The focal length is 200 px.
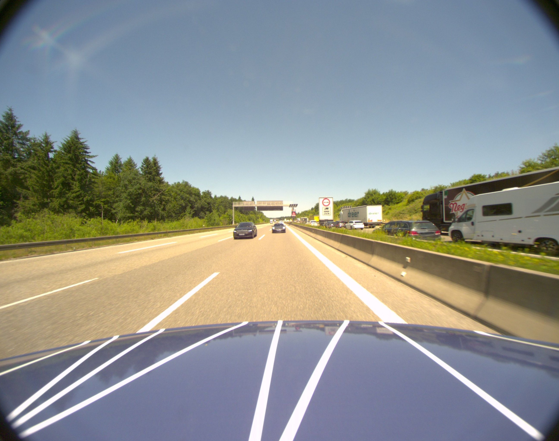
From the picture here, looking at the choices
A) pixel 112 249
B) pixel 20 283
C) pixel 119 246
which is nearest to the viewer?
pixel 20 283

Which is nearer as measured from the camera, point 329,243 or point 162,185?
point 329,243

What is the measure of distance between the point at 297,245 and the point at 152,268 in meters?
8.25

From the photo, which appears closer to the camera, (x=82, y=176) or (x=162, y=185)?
(x=82, y=176)

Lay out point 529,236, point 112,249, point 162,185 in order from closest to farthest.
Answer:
1. point 529,236
2. point 112,249
3. point 162,185

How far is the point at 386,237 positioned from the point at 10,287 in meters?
13.0

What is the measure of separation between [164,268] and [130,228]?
929 inches

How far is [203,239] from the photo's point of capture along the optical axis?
2031 cm

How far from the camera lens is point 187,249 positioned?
13.0 m

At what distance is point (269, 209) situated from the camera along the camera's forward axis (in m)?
69.9

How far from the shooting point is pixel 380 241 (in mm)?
7550

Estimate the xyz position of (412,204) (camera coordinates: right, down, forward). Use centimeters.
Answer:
(2980, -412, 4430)

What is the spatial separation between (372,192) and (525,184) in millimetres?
58687

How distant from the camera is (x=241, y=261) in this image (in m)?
8.32

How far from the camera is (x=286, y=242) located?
15307mm

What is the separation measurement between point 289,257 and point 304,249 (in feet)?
8.80

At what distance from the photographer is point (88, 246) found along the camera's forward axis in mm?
14575

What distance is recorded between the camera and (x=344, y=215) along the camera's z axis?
45668 millimetres

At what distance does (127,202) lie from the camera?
52.9 meters

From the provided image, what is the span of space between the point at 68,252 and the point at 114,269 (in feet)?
30.5

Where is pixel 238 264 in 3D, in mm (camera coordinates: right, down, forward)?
(-1676, 1674, 7782)

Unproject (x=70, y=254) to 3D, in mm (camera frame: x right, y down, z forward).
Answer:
(-13190, 2016, 12323)
